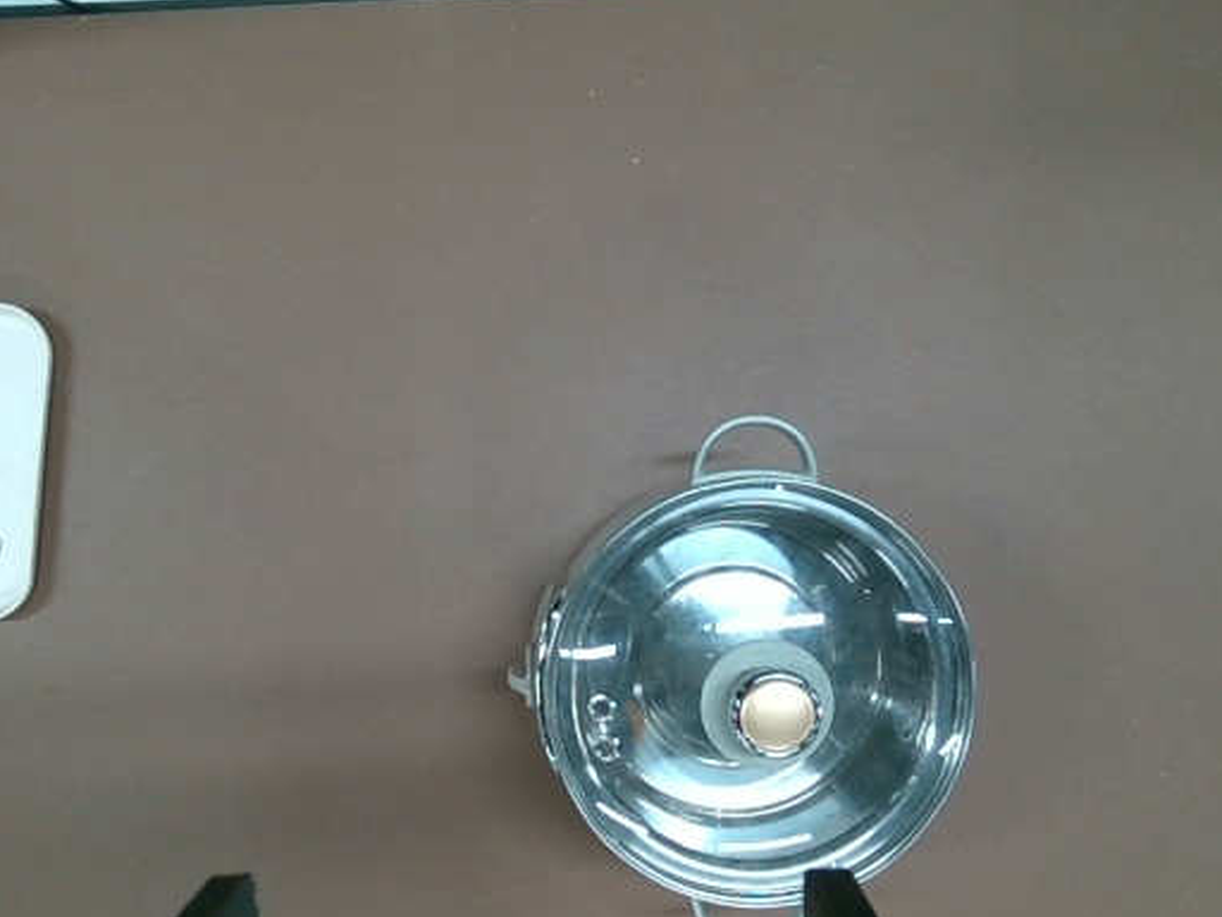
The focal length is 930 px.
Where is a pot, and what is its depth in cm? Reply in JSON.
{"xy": [743, 677], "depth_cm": 46.9}
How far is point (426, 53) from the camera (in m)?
0.632
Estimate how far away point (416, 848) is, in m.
0.644
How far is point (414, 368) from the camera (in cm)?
63.7
